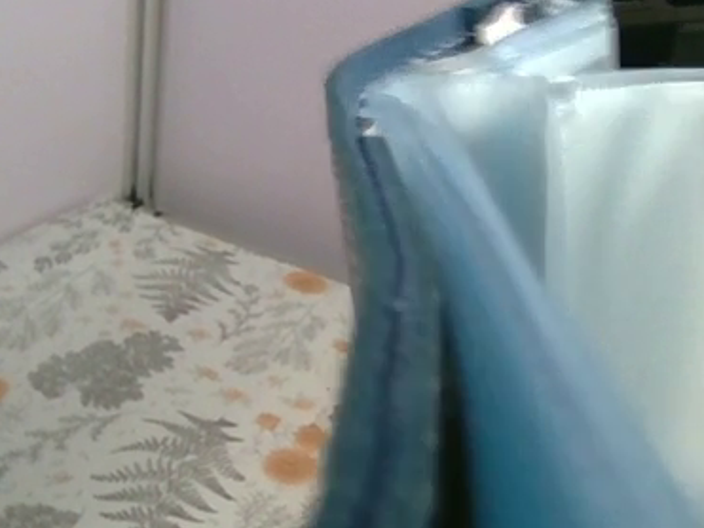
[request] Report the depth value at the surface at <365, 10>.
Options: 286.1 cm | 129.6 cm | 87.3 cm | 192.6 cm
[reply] 87.3 cm
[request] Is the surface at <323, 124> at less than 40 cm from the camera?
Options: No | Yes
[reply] No
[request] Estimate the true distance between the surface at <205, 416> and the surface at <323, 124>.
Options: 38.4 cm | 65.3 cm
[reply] 38.4 cm
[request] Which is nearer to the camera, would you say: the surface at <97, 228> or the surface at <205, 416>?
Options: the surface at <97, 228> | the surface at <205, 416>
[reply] the surface at <205, 416>
